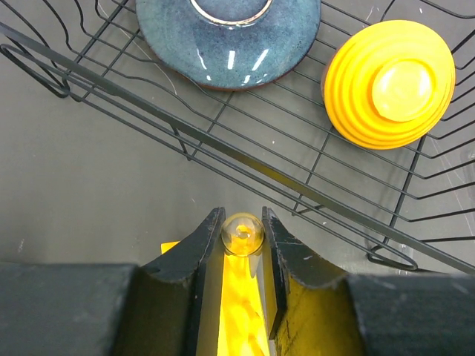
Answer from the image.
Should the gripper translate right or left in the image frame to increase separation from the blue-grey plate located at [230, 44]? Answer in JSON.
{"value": "right"}

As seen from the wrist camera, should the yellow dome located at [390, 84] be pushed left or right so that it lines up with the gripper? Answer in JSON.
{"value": "left"}

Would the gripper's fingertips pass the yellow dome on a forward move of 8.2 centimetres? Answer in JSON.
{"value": false}

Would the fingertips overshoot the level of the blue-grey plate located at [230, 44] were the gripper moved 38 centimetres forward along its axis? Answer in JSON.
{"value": true}

